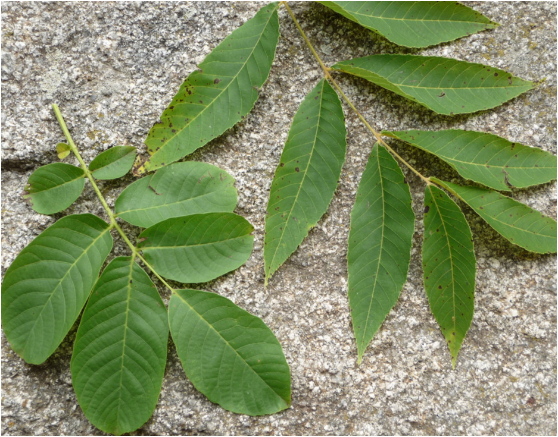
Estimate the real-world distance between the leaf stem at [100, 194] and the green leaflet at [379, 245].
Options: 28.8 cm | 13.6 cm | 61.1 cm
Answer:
13.6 cm
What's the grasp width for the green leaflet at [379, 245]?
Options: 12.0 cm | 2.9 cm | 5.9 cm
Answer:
2.9 cm
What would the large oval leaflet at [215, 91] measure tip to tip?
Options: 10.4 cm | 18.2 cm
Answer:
10.4 cm
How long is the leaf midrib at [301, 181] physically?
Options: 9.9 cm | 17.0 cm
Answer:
9.9 cm
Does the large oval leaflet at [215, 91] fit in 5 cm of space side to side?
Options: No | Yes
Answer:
Yes
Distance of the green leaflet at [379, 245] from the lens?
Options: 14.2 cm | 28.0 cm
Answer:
28.0 cm
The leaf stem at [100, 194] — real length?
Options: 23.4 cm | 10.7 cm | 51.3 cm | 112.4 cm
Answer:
10.7 cm
